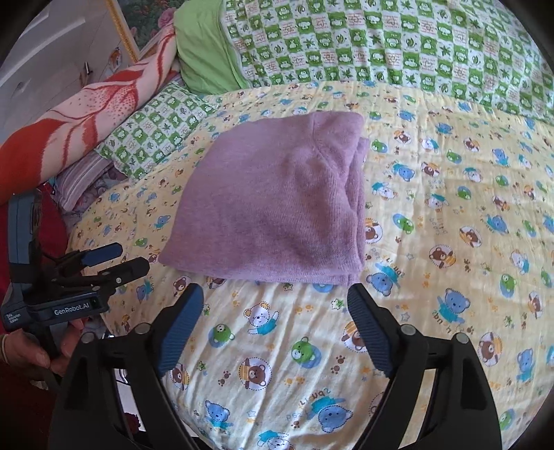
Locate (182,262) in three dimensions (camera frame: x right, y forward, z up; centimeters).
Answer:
(-10.1, 21.7, -3.7)

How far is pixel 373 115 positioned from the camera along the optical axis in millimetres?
314

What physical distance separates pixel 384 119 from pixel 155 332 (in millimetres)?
409

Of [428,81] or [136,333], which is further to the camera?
[428,81]

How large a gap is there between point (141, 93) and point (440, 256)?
2.440 ft

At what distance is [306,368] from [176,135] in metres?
0.601

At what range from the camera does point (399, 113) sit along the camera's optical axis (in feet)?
0.980

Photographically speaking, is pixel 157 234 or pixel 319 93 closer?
pixel 157 234

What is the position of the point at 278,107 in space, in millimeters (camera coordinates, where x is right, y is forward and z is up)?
(6, 421, 271)

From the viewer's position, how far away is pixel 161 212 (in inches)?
14.15

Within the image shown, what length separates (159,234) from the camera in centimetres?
32.1

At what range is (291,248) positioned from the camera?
16.7cm

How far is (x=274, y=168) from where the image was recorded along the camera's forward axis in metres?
0.224

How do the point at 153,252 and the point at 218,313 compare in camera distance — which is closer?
the point at 218,313

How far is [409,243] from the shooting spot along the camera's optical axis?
19.8cm

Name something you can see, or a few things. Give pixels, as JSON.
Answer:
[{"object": "pink-and-red blanket", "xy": [86, 100]}, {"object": "green-and-white checked quilt", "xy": [398, 45]}]

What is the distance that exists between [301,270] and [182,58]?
2.465ft

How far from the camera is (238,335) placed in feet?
0.607
